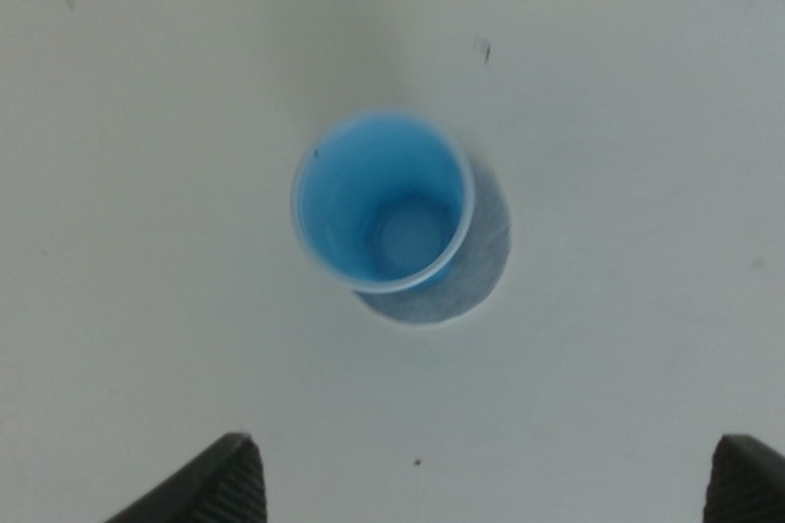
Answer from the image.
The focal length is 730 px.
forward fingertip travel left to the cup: 25.5 centimetres
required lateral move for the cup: left
